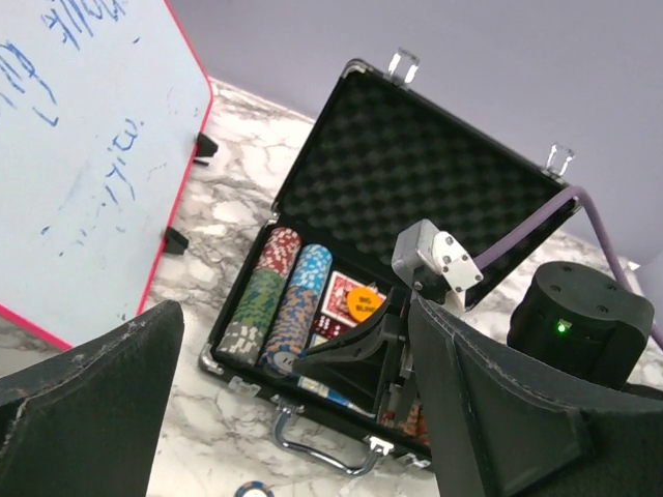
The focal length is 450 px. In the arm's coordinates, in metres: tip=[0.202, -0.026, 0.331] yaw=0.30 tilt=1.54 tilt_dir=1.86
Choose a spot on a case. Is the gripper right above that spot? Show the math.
Case: at (397, 166)
Where the gripper would land: (157, 488)
Gap right in the image ≈ 0.173 m
Gap up in the image ≈ 0.314 m
Image right, in the arm's axes = (cos(yaw), sin(yaw)) = (cos(0.30), sin(0.30)) = (0.955, 0.296)
Image up, in the arm's axes = (-sin(yaw), cos(yaw)) = (-0.296, 0.955)
Move = gap right × image right + gap up × image up = 0.173 × (0.955, 0.296) + 0.314 × (-0.296, 0.955) = (0.072, 0.351) m
Target = tip + move = (0.202, -0.026) + (0.072, 0.351) = (0.274, 0.325) m
Distance to move = √(0.072² + 0.351²) = 0.358 m
Lined up (within 0.02 m)? 0.358 ≥ 0.02, so no
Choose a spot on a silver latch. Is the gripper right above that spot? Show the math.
Silver latch: at (402, 56)
Where the gripper would land: (157, 488)
Gap right in the image ≈ 0.124 m
Gap up in the image ≈ 0.354 m
Image right, in the arm's axes = (cos(yaw), sin(yaw)) = (cos(0.30), sin(0.30)) = (0.955, 0.296)
Image up, in the arm's axes = (-sin(yaw), cos(yaw)) = (-0.296, 0.955)
Move = gap right × image right + gap up × image up = 0.124 × (0.955, 0.296) + 0.354 × (-0.296, 0.955) = (0.014, 0.375) m
Target = tip + move = (0.202, -0.026) + (0.014, 0.375) = (0.216, 0.349) m
Distance to move = √(0.014² + 0.375²) = 0.375 m
Lined up (within 0.02 m)? 0.375 ≥ 0.02, so no
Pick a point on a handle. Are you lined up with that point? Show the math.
Handle: at (381, 447)
Where the gripper would land: (157, 488)
Gap right in the image ≈ 0.206 m
Gap up in the image ≈ 0.046 m
Image right, in the arm's axes = (cos(yaw), sin(yaw)) = (cos(0.30), sin(0.30)) = (0.955, 0.296)
Image up, in the arm's axes = (-sin(yaw), cos(yaw)) = (-0.296, 0.955)
Move = gap right × image right + gap up × image up = 0.206 × (0.955, 0.296) + 0.046 × (-0.296, 0.955) = (0.183, 0.105) m
Target = tip + move = (0.202, -0.026) + (0.183, 0.105) = (0.385, 0.079) m
Distance to move = √(0.183² + 0.105²) = 0.211 m
Lined up (within 0.02 m)? 0.211 ≥ 0.02, so no
